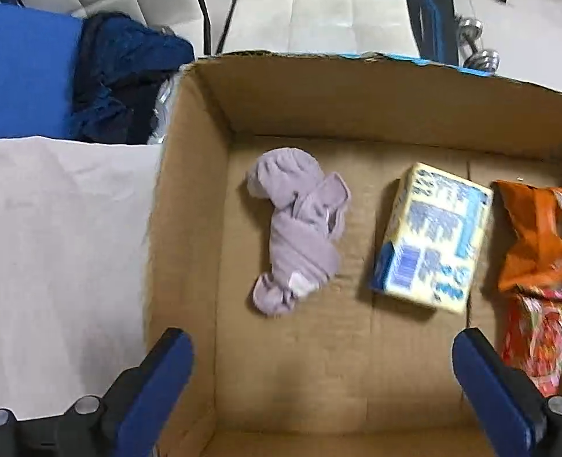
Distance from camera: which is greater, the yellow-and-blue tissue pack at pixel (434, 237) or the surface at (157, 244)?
The yellow-and-blue tissue pack at pixel (434, 237) sits farther back.
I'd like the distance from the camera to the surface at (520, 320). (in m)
I'd say 0.214 metres.
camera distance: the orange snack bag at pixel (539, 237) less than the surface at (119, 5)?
yes
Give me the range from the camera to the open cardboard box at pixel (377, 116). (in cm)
Estimated at 22.3 centimetres.
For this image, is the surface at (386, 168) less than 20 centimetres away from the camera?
no
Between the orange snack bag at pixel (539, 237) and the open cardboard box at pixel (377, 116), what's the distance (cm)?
It's about 14.2 centimetres.
